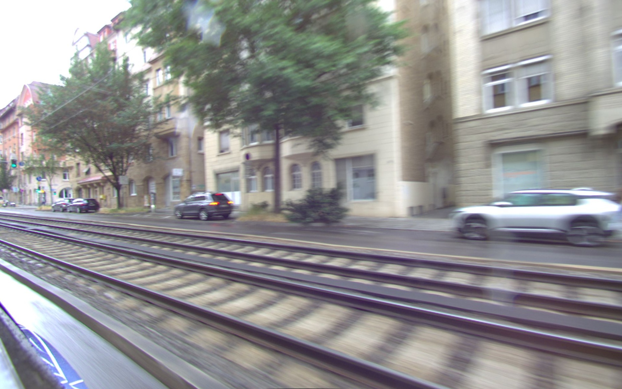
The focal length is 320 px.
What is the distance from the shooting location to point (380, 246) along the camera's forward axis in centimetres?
937

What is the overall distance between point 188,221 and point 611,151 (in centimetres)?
2005

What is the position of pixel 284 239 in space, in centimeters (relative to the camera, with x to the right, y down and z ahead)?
(-68, 142, 1034)

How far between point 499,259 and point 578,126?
6825 millimetres

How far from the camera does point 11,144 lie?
68.7m

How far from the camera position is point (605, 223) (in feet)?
27.6

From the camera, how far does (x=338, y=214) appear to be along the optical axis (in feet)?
48.7

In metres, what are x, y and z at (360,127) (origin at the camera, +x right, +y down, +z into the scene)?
(3.00, -3.52, 17.88)

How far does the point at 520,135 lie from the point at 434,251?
8366mm

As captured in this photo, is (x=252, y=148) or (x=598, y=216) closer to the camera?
(x=598, y=216)

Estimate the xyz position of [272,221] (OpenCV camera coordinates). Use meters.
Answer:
(-1.65, 1.33, 15.81)

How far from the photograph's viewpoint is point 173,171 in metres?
28.0

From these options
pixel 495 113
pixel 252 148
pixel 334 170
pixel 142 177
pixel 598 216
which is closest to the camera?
pixel 598 216

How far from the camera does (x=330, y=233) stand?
1260 centimetres

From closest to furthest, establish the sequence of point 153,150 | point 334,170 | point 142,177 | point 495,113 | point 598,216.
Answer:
point 598,216, point 495,113, point 334,170, point 153,150, point 142,177

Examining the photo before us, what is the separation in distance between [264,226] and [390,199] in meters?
6.70

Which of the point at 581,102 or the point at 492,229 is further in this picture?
the point at 581,102

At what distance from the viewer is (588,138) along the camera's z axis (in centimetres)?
1216

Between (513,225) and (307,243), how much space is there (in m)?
6.15

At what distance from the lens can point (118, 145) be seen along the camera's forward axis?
79.0 feet

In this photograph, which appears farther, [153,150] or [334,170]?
[153,150]

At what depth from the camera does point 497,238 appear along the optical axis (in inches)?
396

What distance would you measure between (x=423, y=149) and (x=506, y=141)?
6727 mm
